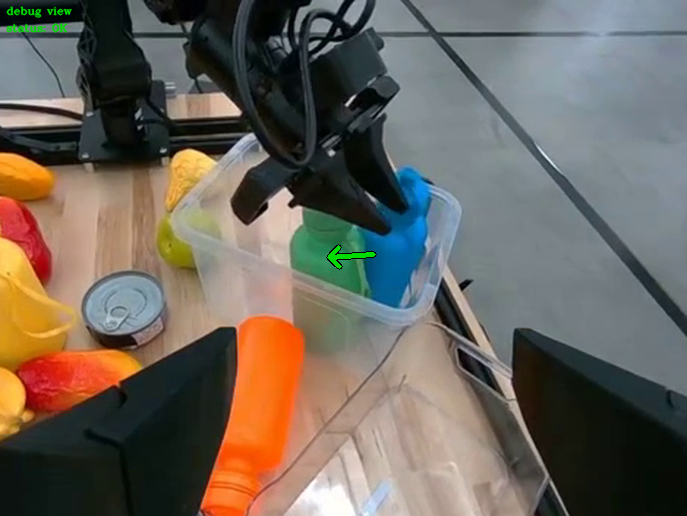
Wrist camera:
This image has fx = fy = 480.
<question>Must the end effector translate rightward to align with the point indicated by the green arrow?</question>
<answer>No.</answer>
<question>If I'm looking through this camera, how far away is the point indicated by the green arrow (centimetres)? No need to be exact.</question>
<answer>44 cm.</answer>
